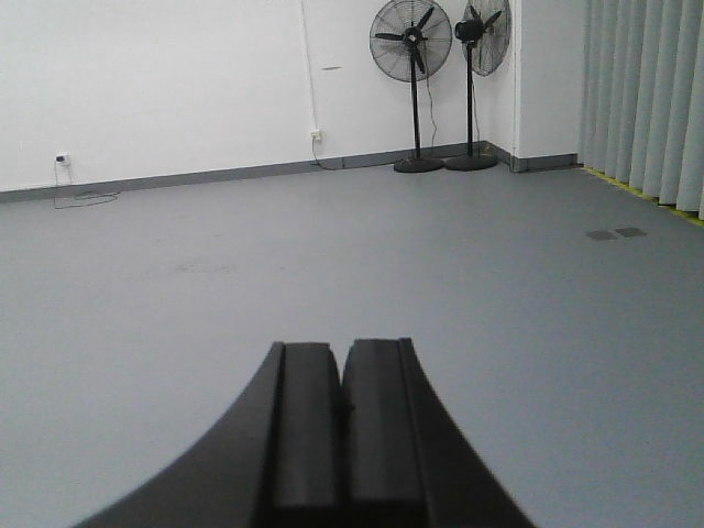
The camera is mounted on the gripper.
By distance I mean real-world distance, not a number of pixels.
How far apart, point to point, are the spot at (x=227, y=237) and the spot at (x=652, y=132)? 2.30 metres
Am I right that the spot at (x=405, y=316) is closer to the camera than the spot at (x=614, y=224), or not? Yep
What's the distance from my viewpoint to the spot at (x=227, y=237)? 3.09 metres
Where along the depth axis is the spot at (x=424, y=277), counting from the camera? 2.32 metres
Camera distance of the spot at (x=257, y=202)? 3.71 metres
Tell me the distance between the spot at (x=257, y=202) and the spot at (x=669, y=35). 2.49 metres
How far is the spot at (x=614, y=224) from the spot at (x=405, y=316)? 1.31 metres
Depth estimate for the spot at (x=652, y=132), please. 2.77 metres
